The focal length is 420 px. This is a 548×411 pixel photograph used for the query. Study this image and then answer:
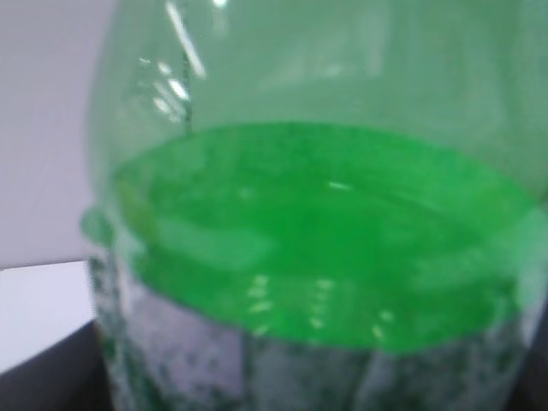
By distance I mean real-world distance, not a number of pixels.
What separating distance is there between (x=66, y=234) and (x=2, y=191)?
0.05 meters

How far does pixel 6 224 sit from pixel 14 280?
0.05 m

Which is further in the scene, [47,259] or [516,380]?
[47,259]

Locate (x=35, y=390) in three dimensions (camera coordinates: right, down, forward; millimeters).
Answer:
(-37, 30, 65)

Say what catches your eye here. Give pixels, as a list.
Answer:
- sprite (325,240)

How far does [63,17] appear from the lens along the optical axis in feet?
0.79

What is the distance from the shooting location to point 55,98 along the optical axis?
0.26 metres

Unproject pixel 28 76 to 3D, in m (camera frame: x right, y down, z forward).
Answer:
(-0.146, -0.069, 0.250)

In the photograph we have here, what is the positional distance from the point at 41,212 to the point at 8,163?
4.0 cm

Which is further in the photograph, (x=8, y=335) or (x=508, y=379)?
(x=8, y=335)

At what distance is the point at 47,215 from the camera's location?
29.4 centimetres

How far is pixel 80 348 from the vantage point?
3.14 inches

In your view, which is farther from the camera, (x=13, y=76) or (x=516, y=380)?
(x=13, y=76)

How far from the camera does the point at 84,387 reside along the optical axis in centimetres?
7.0

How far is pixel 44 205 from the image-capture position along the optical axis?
0.955 ft

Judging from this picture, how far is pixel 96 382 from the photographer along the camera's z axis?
0.244 ft

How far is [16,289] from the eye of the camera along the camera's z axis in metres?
0.25
